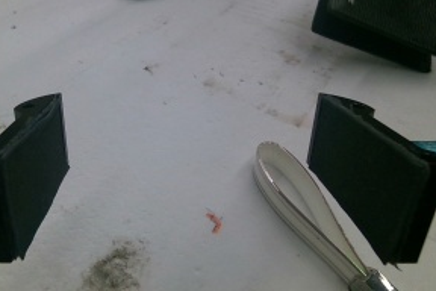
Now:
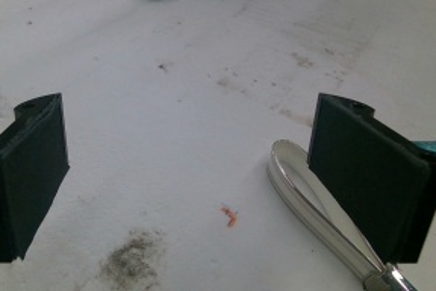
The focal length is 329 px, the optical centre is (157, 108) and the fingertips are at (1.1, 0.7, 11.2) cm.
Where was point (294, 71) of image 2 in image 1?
[281, 70]
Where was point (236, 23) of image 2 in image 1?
[223, 21]
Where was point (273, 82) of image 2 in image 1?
[260, 81]
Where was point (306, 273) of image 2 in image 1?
[292, 279]
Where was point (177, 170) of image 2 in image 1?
[162, 175]
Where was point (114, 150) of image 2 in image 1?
[98, 157]
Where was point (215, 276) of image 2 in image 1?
[199, 285]
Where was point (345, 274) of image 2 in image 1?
[332, 278]
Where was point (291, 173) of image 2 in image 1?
[277, 176]
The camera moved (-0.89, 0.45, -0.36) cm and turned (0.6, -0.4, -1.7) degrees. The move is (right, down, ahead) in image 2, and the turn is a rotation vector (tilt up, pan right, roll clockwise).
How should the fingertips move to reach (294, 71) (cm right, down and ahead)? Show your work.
In image 1: (281, 70)
Lens distortion: small
Corrected for the turn = (281, 70) rotated by (-0.6, 0.4, 1.7) degrees = (285, 77)
Parallax in x = 285 - 294 = -9 px, too small to triangulate
Depth: about 26.2 cm
Right of the camera = (x - centre x) * depth / focal length = (294 - 157) * 26.2 / 329 = 10.9 cm
Down from the camera = (y - centre y) * depth / focal length = (71 - 108) * 26.2 / 329 = -2.9 cm
Offset = (right, down, depth) - fingertips = (10.9, -2.9, 26.2) - (1.1, 0.7, 11.2) = (9.8, -3.6, 15.0) cm
Would the fingertips close on that exact spot? no
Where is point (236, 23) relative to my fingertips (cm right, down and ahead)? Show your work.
In image 1: (223, 21)
Lens distortion: small
Corrected for the turn = (223, 21) rotated by (-0.6, 0.4, 1.7) degrees = (228, 27)
Parallax in x = 228 - 236 = -8 px, too small to triangulate
Depth: about 32.4 cm
Right of the camera = (x - centre x) * depth / focal length = (236 - 157) * 32.4 / 329 = 7.8 cm
Down from the camera = (y - centre y) * depth / focal length = (23 - 108) * 32.4 / 329 = -8.4 cm
Offset = (right, down, depth) - fingertips = (7.8, -8.4, 32.4) - (1.1, 0.7, 11.2) = (6.7, -9.1, 21.2) cm
Would the fingertips close on that exact spot? no
